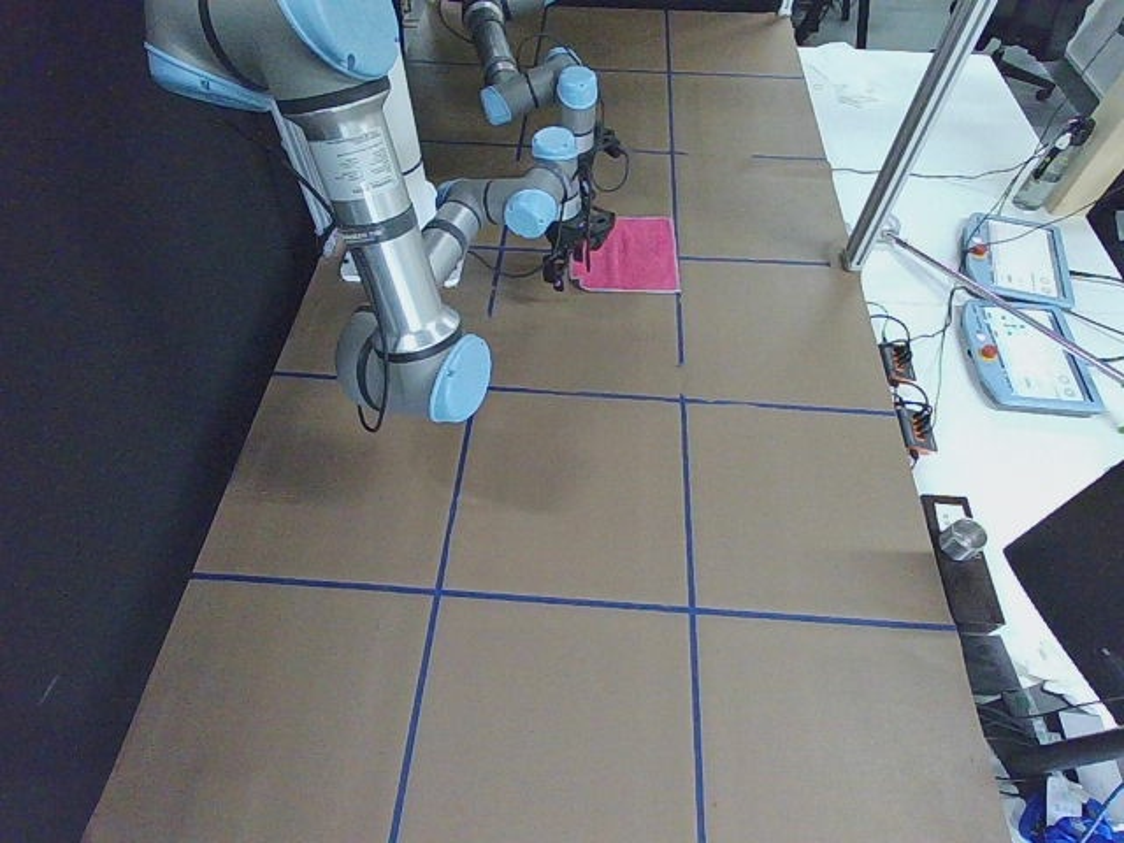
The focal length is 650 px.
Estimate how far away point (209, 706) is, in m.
0.93
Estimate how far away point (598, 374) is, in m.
1.27
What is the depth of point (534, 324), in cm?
134.8
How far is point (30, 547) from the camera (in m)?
0.82
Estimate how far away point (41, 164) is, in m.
0.76
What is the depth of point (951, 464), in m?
1.27
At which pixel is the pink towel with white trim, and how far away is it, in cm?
(640, 253), 146.4 cm
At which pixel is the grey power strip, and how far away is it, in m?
(1037, 187), 1.672 m
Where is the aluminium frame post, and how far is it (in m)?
(961, 28), 1.024 m
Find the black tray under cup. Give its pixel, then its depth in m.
(973, 598), 1.055 m
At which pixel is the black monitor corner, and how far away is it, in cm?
(1070, 562), 89.0 cm
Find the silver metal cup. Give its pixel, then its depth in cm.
(963, 538), 108.2 cm
